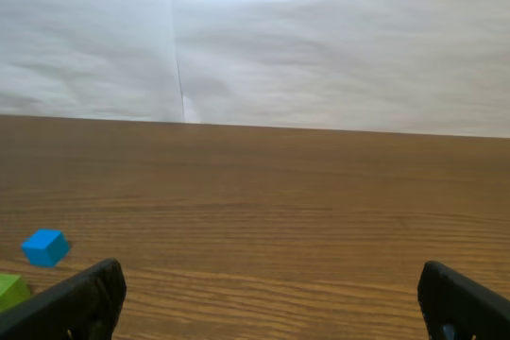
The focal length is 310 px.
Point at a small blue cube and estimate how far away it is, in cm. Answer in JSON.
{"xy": [46, 246], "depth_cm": 30.7}
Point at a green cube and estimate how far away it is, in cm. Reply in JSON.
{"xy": [2, 292], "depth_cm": 26.0}
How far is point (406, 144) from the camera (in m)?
0.576
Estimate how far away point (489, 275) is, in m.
0.317
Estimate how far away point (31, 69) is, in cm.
62.2
